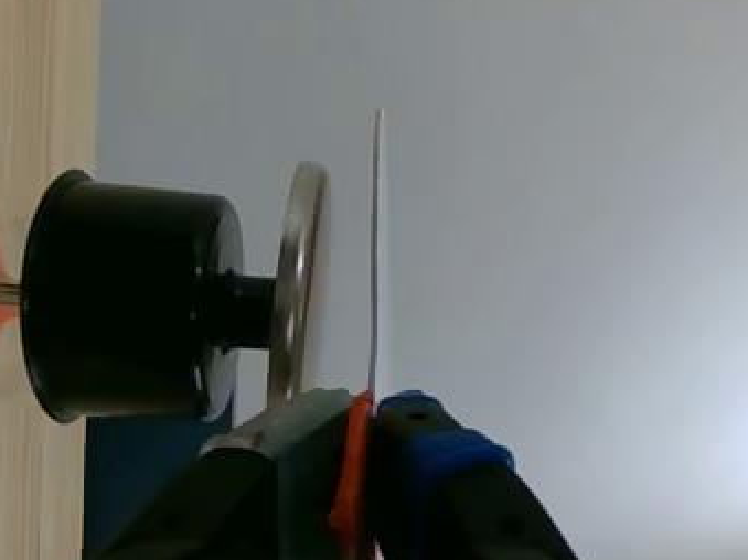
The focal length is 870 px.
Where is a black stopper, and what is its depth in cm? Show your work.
Pixel: (140, 307)
Edges: (20, 295), (272, 295)
Size in the image = 272 - 20 = 252 px
Physical size ≈ 3.5 cm
Distance from the camera = focal length × physical size / size in the image = 870 × 3.5 / 252 = 12.1 cm
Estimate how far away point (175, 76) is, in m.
1.063
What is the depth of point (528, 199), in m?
1.255
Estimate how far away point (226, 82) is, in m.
1.074
